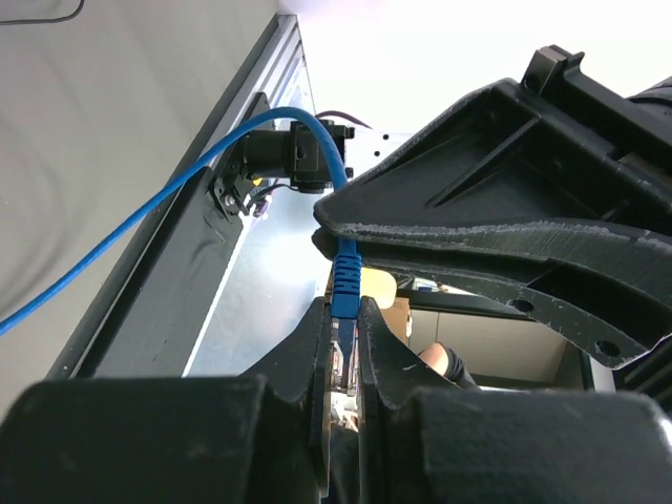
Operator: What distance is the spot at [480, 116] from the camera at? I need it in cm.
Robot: 15.5 centimeters or so.
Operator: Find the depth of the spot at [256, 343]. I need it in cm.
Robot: Close to 65.5 centimeters.
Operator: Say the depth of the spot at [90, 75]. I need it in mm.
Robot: 304 millimeters from the camera.
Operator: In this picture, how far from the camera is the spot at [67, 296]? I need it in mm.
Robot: It's about 300 millimeters away.
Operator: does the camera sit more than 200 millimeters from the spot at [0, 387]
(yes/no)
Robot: yes
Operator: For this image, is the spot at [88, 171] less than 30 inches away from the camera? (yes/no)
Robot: yes
